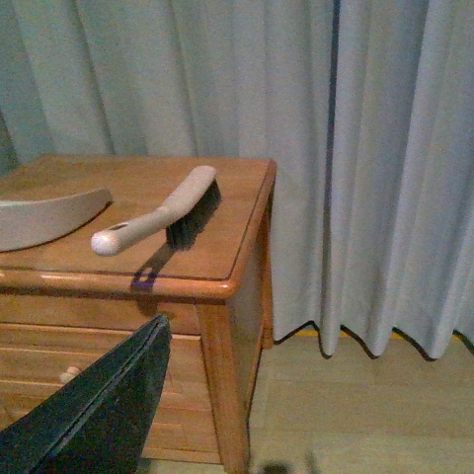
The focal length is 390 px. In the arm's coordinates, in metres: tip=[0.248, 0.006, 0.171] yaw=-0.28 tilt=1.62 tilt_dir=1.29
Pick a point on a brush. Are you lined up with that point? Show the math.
Brush: pixel (152, 218)
Where the gripper would land if it went straight down: below the image
Gap right in the image ~ -0.160 m
Gap up in the image ~ 0.296 m
Image right, in the arm's axes = (cos(yaw), sin(yaw)) = (cos(-0.28), sin(-0.28)) = (0.961, -0.276)
Image up, in the arm's axes = (-sin(yaw), cos(yaw)) = (0.276, 0.961)
Move = gap right * image right + gap up * image up = -0.160 * (0.961, -0.276) + 0.296 * (0.276, 0.961) = (-0.072, 0.329) m
New position = tip + move = (0.248, 0.006) + (-0.072, 0.329) = (0.176, 0.335) m
Distance to move = sqrt((-0.072)**2 + 0.329**2) = 0.337 m
Lined up (within 0.02 m)? 0.337 >= 0.02, so no
